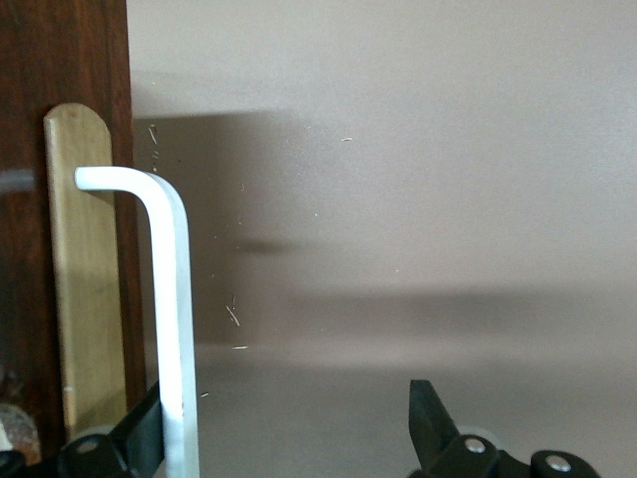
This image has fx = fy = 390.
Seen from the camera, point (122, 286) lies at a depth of 14.9 cm.
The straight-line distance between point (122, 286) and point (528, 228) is 24.0 cm.
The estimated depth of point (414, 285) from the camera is 26.6 cm.
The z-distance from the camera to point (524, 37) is 24.5 cm.
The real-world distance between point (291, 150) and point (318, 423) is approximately 19.8 cm.
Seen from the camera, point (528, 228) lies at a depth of 25.5 cm.
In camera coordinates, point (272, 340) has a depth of 28.0 cm.
